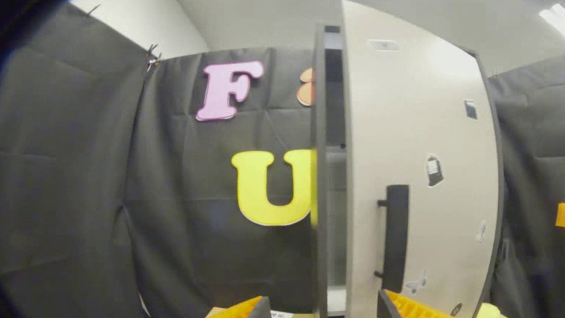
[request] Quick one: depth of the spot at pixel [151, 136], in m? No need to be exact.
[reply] 0.98
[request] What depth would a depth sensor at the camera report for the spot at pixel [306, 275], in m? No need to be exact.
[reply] 0.84
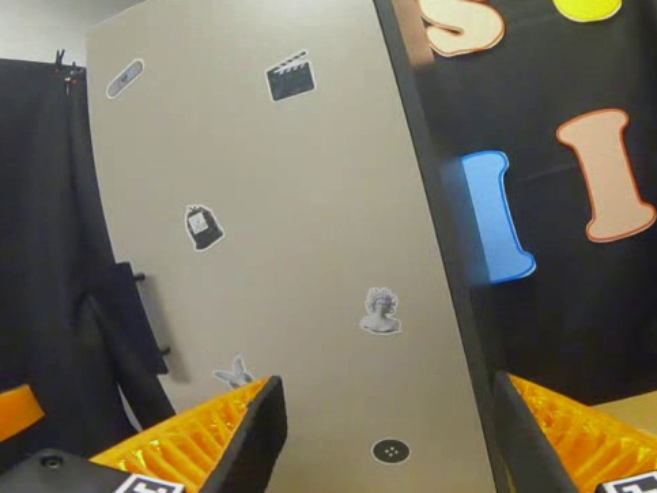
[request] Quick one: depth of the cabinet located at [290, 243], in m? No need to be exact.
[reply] 0.38
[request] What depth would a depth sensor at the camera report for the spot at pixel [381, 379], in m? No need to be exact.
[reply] 0.37
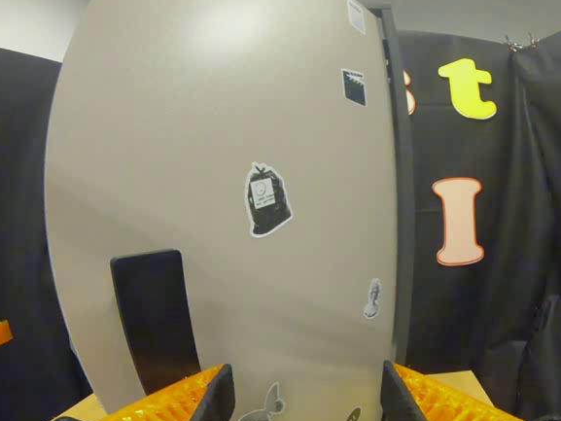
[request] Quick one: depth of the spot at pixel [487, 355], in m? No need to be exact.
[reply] 0.72
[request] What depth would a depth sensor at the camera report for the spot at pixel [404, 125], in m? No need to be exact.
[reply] 0.32
